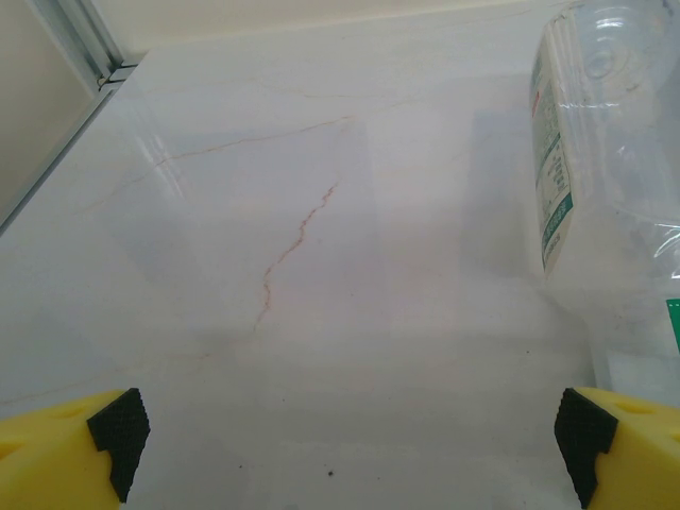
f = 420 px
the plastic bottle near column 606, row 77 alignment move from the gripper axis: Right: 10.3 centimeters, up: 6.4 centimeters.
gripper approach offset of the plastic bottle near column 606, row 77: 11.1 centimeters.
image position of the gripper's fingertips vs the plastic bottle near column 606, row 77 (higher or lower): Lower.
